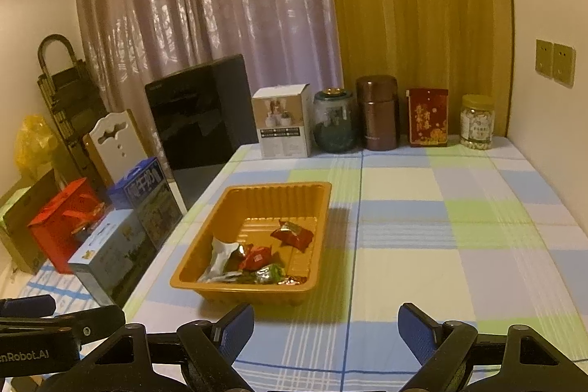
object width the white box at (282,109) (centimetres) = 15
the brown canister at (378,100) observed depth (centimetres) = 72
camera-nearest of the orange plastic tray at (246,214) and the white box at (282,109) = orange plastic tray
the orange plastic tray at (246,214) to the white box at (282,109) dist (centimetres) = 31
